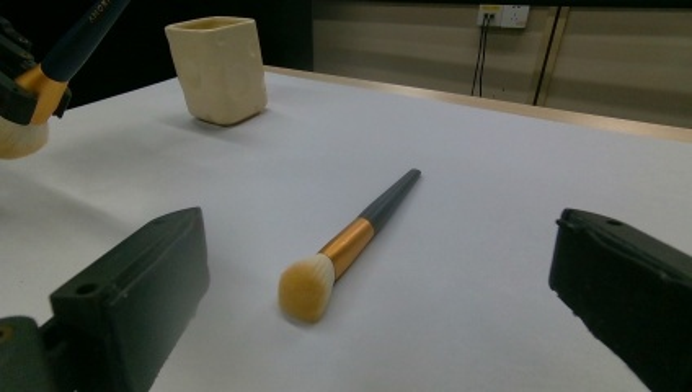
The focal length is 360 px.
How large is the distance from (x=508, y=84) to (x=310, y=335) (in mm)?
1453

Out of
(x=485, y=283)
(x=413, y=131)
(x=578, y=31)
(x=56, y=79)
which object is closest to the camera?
(x=485, y=283)

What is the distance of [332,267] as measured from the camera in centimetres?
20.3

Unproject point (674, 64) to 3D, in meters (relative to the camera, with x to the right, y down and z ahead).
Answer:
(1.036, -0.411, 1.110)

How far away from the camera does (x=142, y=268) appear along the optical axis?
0.065 m

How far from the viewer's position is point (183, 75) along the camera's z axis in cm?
40.8

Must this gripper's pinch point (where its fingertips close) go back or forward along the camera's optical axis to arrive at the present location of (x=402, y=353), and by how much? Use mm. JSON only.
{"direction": "forward", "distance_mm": 63}

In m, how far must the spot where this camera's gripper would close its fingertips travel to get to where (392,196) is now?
0.158

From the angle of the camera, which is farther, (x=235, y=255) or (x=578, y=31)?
(x=578, y=31)

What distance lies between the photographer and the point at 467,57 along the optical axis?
1402 millimetres

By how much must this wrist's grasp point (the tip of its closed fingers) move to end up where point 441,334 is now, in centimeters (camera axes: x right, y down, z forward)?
(4.1, 6.5, 7.0)

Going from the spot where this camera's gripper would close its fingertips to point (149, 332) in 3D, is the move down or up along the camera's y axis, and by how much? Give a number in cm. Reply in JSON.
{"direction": "down", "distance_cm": 1.9}

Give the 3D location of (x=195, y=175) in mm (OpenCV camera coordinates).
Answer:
(-140, -18, 330)

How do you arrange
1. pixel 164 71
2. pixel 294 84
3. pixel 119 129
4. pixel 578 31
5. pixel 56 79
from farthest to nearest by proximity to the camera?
pixel 578 31
pixel 164 71
pixel 294 84
pixel 119 129
pixel 56 79

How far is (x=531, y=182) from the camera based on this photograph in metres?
0.296

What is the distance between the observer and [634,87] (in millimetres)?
1192

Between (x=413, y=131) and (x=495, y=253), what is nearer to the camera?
(x=495, y=253)

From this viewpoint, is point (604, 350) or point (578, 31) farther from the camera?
point (578, 31)

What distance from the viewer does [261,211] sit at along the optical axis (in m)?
0.279

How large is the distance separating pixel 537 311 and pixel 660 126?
377 millimetres

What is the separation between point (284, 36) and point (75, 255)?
1.240 m

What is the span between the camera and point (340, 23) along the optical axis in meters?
1.609

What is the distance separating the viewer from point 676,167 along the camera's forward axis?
30.3 cm

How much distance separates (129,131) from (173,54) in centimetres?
10.8

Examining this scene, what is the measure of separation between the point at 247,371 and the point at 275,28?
51.19 inches

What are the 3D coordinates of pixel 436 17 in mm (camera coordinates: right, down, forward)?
(358, -699, 1385)

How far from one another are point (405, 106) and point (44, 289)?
392 millimetres
